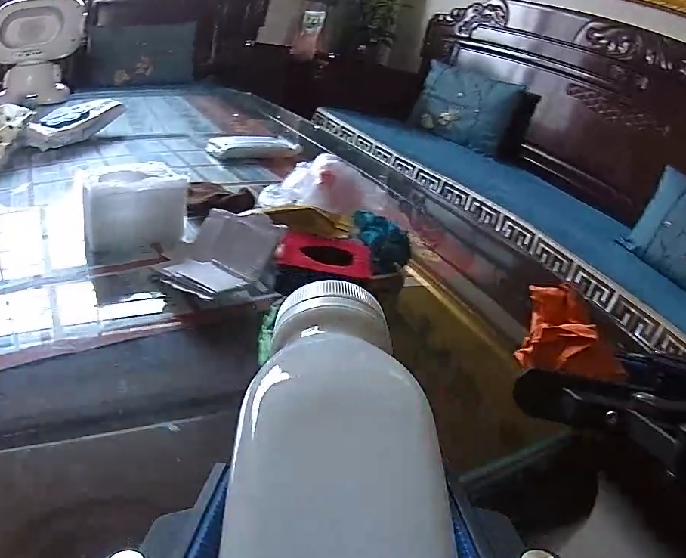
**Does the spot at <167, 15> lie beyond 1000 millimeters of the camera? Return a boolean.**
true

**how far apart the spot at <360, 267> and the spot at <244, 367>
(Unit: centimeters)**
12.2 centimeters

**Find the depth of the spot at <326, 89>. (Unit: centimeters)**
179.9 centimeters

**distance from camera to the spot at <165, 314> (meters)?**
0.293 meters

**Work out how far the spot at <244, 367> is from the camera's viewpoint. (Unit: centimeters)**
26.4 centimeters

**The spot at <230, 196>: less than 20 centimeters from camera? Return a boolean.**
false

